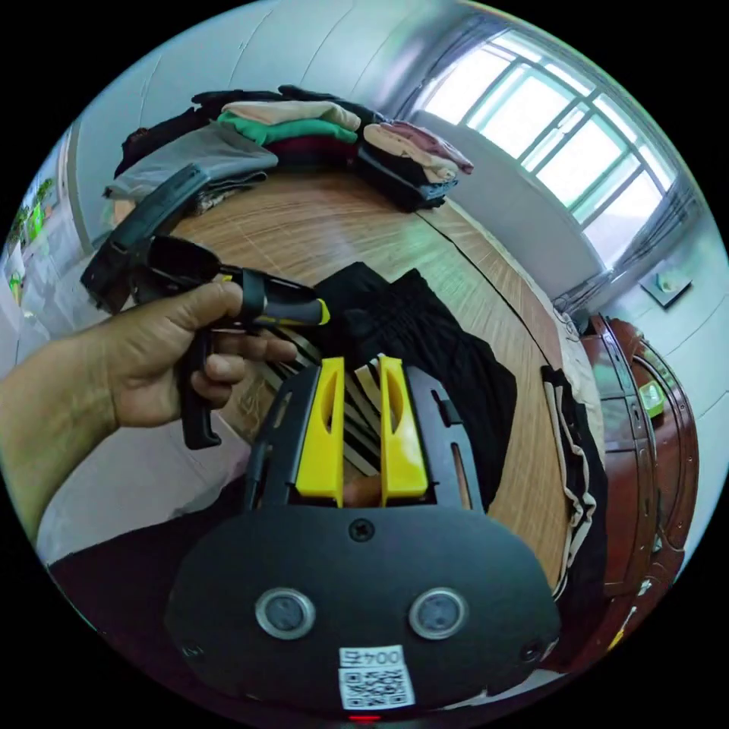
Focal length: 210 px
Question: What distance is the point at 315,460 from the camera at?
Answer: It's about 7 centimetres away.

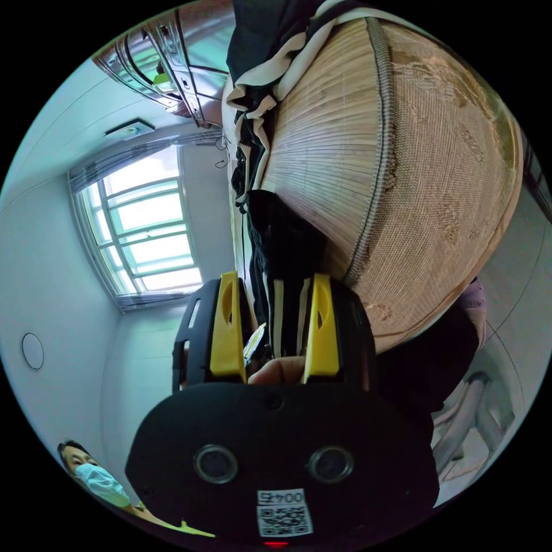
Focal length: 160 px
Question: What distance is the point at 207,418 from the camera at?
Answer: It's about 4 centimetres away.

